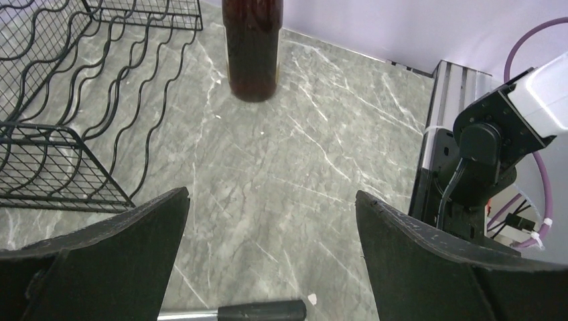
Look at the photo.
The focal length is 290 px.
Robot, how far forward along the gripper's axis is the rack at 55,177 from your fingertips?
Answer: 0.112 m
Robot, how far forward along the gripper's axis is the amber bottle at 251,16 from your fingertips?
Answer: 0.259 m
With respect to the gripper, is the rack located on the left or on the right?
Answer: Left
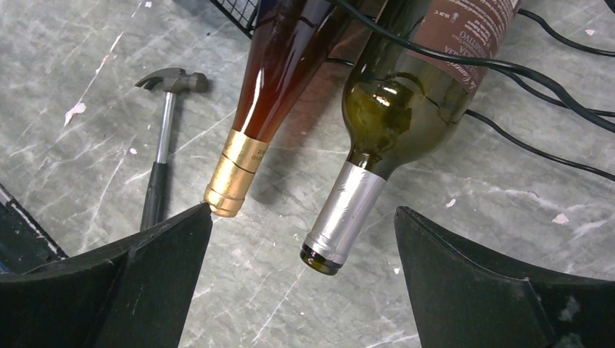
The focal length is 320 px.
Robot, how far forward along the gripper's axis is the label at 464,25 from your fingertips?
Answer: 0.082 m
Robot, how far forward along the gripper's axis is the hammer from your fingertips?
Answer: 0.156 m
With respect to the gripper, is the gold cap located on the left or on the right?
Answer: Left
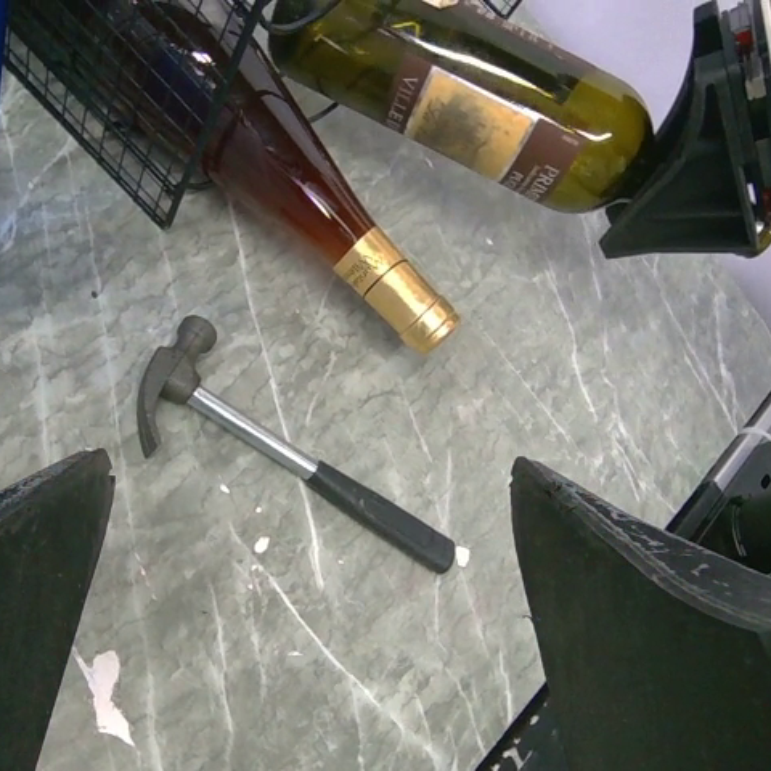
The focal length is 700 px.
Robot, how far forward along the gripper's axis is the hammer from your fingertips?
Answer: 0.106 m
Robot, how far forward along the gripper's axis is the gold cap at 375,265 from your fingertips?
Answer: 0.171 m
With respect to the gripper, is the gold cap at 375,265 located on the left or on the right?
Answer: Right
